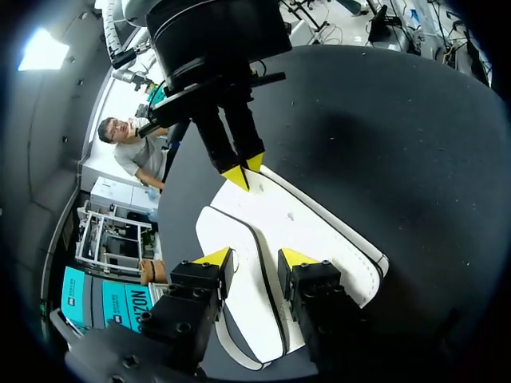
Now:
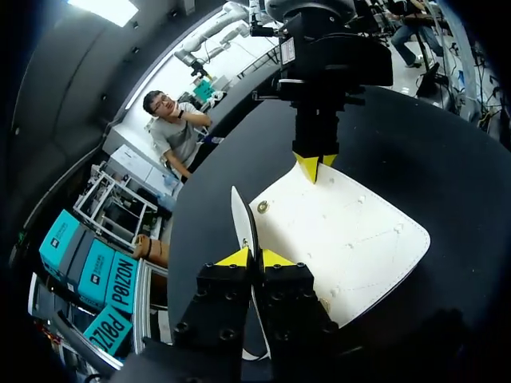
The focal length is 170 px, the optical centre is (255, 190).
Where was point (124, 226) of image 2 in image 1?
[128, 254]
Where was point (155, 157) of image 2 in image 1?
[131, 178]
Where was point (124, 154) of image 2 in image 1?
[103, 185]
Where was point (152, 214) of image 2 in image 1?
[148, 232]
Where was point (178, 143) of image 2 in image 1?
[144, 159]
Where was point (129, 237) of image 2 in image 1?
[135, 263]
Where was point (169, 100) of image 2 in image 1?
[122, 123]
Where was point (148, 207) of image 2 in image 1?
[142, 228]
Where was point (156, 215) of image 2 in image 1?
[153, 232]
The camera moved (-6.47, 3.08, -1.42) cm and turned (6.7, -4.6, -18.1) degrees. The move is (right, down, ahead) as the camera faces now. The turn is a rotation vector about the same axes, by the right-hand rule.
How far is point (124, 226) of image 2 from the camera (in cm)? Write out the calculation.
In image 1: (128, 254)
Lens distortion: too large to triangulate
Depth ≈ 244.0 cm
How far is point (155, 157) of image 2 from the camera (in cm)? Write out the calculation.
In image 1: (131, 178)
Lens distortion: too large to triangulate
Depth ≈ 436.1 cm
